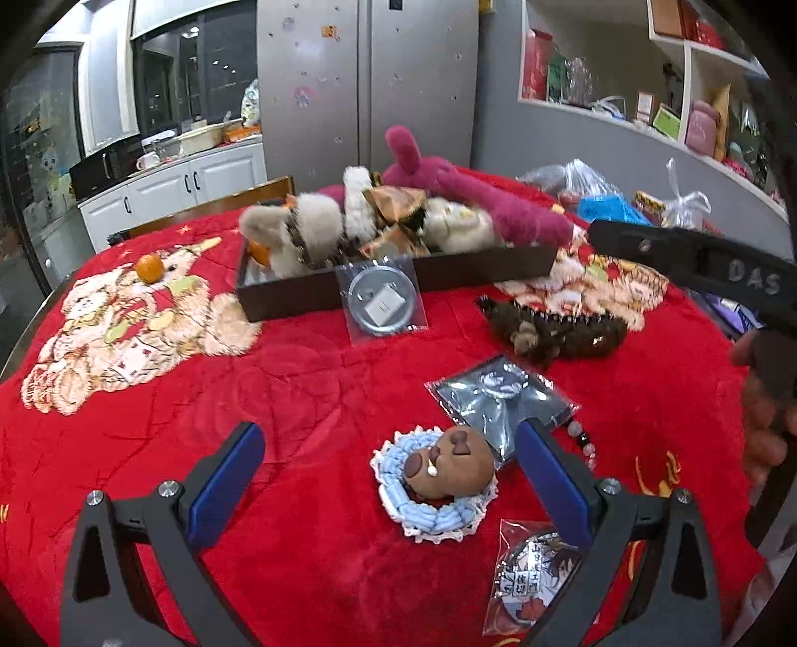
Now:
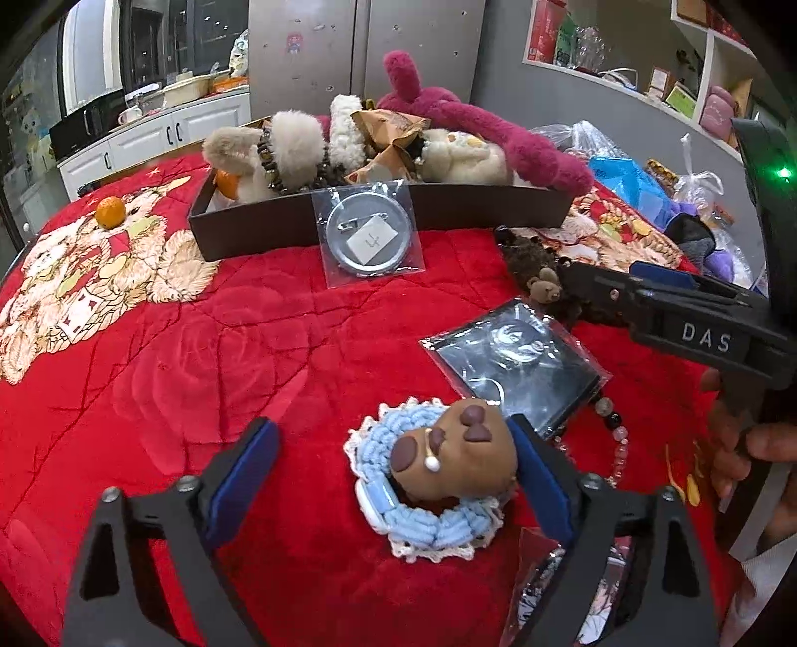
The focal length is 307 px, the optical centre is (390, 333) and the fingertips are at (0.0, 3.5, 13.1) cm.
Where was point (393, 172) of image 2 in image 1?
[399, 246]
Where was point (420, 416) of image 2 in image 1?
[424, 439]
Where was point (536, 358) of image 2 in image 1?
[515, 395]
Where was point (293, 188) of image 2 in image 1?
[318, 262]
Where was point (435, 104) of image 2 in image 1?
[433, 176]
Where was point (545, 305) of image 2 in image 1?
[527, 352]
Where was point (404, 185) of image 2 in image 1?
[408, 259]
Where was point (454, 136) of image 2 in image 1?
[449, 208]
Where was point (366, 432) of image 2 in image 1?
[386, 451]
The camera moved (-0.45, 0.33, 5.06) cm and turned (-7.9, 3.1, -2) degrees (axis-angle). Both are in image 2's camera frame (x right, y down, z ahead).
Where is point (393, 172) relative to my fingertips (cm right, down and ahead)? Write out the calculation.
Match in image 1: (399, 246)
Lens distortion: too large to triangulate
Depth by eye ≈ 19.0 cm
Right of the camera ≈ 0.2 cm
Down from the camera ≈ -11.1 cm
From the fingertips = (right, down, depth) - fingertips = (0.2, -11.1, 19.0) - (0.0, 3.5, 13.1) = (0.2, -14.6, 5.9) cm
Would closing now pinch that exact spot? no
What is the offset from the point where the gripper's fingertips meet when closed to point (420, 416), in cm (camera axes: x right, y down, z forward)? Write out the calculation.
Match in image 1: (424, 439)
Lens distortion: too large to triangulate
Depth by eye ≈ 11.6 cm
Right of the camera = (x - centre x) · depth / focal length = (420 - 390) · 11.6 / 307 = 1.1 cm
Down from the camera = (y - centre y) · depth / focal length = (416 - 333) · 11.6 / 307 = 3.1 cm
From the fingertips = (right, down, depth) - fingertips = (1.1, 3.1, 11.6) - (0.0, 3.5, 13.1) = (1.1, -0.4, -1.5) cm
Would closing now pinch that exact spot? yes
